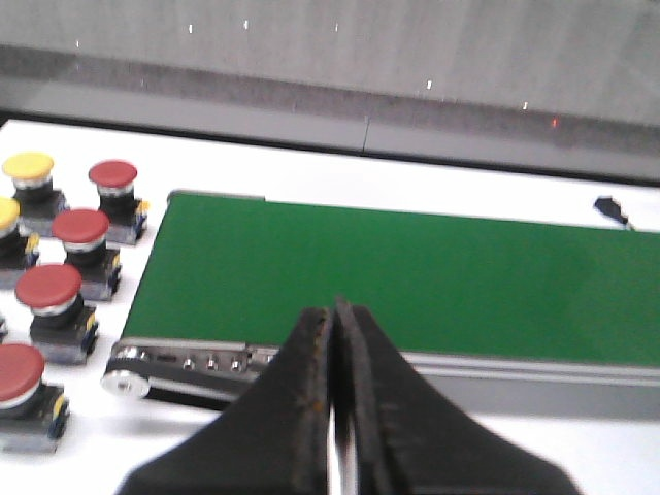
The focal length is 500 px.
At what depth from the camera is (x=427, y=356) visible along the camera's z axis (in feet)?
1.087

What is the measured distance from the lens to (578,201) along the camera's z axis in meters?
0.613

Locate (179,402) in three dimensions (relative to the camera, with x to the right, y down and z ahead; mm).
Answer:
(-94, 111, 317)

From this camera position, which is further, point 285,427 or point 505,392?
point 505,392

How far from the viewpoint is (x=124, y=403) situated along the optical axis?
351 mm

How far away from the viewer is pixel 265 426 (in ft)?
0.223

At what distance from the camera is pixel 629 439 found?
0.376m

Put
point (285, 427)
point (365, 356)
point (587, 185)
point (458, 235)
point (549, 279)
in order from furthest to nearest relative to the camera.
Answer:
point (587, 185) → point (458, 235) → point (549, 279) → point (365, 356) → point (285, 427)

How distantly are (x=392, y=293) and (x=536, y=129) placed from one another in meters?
0.343

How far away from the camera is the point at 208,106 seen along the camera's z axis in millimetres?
581

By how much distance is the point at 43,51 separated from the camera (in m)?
0.536

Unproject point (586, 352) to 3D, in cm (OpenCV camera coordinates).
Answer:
(17.4, 8.7, 34.8)

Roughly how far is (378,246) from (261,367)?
13.4cm

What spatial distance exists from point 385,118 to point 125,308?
34.7cm

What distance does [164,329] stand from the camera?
31.8cm

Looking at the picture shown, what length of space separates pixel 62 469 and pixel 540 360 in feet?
1.028

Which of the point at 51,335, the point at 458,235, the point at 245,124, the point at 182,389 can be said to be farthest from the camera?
the point at 245,124

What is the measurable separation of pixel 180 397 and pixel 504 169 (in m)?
0.490

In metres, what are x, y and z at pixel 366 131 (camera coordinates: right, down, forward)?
(0.043, -0.111, 0.604)

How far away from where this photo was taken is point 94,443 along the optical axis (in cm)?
32.9

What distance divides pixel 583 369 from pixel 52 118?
23.69 inches

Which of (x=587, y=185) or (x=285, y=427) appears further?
(x=587, y=185)

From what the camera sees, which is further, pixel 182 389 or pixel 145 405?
pixel 145 405
